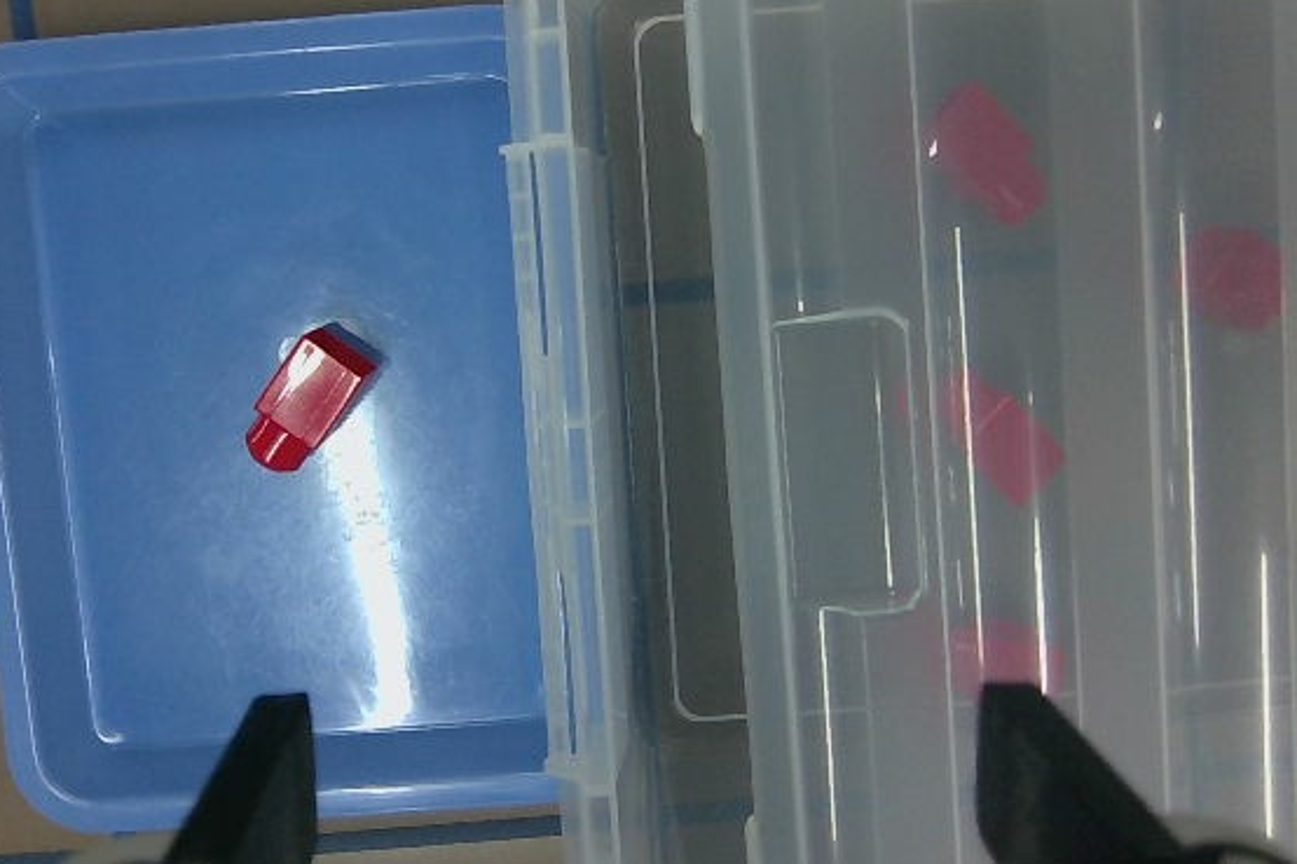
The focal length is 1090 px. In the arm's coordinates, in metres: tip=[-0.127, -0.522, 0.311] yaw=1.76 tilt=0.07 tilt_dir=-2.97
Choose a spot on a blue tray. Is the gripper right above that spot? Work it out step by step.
Blue tray: at (169, 200)
Where the gripper would land: (602, 501)
Gap right in the picture ≈ -0.178 m
Gap up in the picture ≈ 0.100 m
Picture right, in the arm's axes = (cos(yaw), sin(yaw)) = (cos(1.76), sin(1.76)) = (-0.188, 0.982)
Picture up, in the arm's axes = (-sin(yaw), cos(yaw)) = (-0.982, -0.188)
Move = gap right × picture right + gap up × picture up = -0.178 × (-0.188, 0.982) + 0.100 × (-0.982, -0.188) = (-0.065, -0.194) m
Target = tip + move = (-0.127, -0.522) + (-0.065, -0.194) = (-0.192, -0.716) m
Length of the move = √((-0.065)² + (-0.194)²) = 0.205 m
Lined up (within 0.02 m)? 0.205 ≥ 0.02, so no
